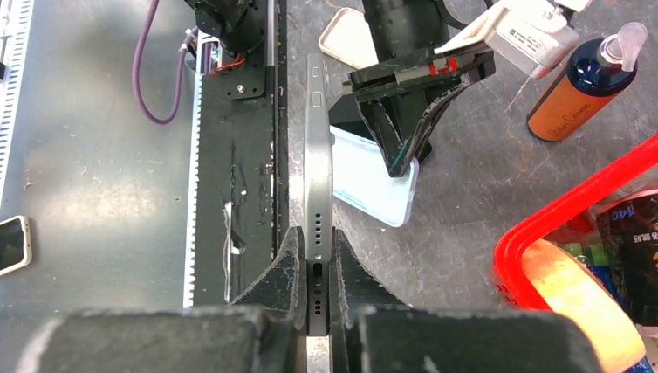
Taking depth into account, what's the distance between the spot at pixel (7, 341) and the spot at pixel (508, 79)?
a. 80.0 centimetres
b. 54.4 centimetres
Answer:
a
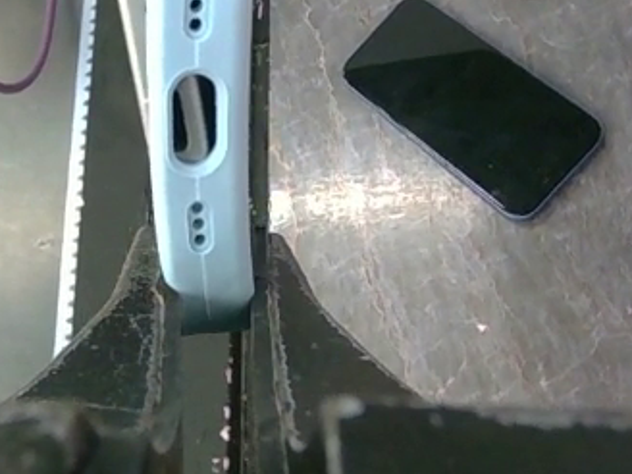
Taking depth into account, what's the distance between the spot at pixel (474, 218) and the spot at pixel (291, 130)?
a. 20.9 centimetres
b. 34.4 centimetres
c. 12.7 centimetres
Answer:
c
